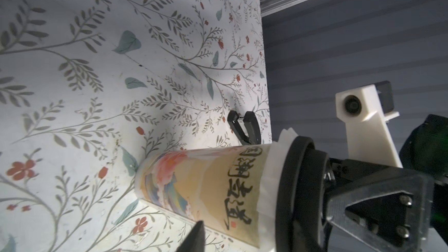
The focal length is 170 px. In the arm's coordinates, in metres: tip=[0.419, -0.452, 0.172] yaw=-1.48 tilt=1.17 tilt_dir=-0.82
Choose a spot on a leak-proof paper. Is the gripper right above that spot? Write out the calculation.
Leak-proof paper: pixel (269, 190)
Spot straight below the gripper: (246, 228)
Gap right in the image ≈ 0.005 m
Gap up in the image ≈ 0.020 m
Image right, in the arm's axes = (cos(yaw), sin(yaw)) = (cos(-1.48), sin(-1.48)) = (0.091, -0.996)
Image up, in the arm's axes = (-sin(yaw), cos(yaw)) = (0.996, 0.091)
Move = gap right × image right + gap up × image up = 0.005 × (0.091, -0.996) + 0.020 × (0.996, 0.091) = (0.020, -0.003) m
Target = tip + move = (0.419, -0.452) + (0.020, -0.003) = (0.439, -0.455) m
Distance to move = √(0.020² + (-0.003)²) = 0.02022 m
Lined up (within 0.02 m)? 0.02022 ≥ 0.02, so no
